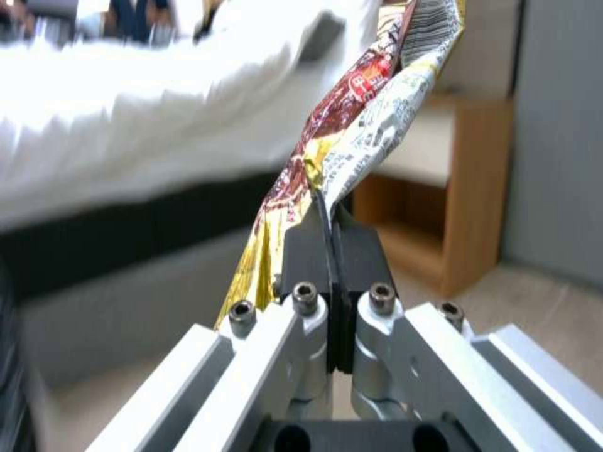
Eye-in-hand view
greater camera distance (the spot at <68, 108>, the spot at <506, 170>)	the spot at <506, 170>
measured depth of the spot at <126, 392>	616 mm
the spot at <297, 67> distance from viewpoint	800 mm
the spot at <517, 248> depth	953 mm
